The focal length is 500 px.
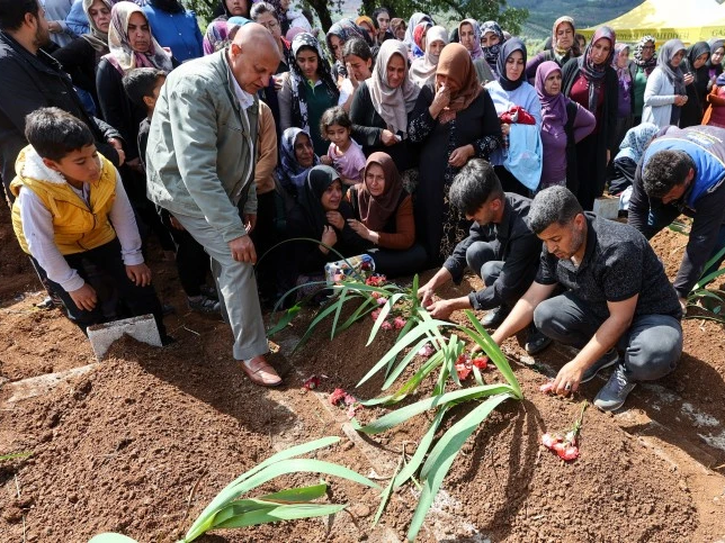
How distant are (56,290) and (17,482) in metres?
0.98

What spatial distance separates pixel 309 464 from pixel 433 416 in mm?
705

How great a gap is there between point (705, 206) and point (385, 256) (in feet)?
5.91

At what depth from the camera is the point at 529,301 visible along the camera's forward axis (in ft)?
7.77

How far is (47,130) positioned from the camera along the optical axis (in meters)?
2.01

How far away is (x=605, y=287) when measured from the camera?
2.07m

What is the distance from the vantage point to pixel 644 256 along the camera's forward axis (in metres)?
2.07

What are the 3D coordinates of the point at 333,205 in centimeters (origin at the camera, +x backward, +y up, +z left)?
(-326, 43, 19)

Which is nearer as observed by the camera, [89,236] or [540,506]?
[540,506]

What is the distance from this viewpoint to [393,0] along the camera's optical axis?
433 inches

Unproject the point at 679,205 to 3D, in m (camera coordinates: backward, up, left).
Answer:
(-2.65, 0.35, -1.67)

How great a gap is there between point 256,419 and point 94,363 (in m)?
1.14

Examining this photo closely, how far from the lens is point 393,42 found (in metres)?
3.21

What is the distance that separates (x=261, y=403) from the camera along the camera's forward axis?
231 centimetres

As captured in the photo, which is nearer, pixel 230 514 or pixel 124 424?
pixel 230 514

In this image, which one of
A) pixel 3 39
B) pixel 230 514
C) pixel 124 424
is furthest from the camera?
pixel 3 39

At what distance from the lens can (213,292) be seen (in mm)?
3241

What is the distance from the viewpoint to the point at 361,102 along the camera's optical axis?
336cm

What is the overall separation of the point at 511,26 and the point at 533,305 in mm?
11761

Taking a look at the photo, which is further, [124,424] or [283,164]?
[283,164]

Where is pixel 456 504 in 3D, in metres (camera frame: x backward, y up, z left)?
(-1.74, -0.81, -0.33)

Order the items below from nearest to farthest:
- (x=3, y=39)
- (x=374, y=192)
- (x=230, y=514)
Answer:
(x=230, y=514) → (x=3, y=39) → (x=374, y=192)

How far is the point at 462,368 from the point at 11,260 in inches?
153
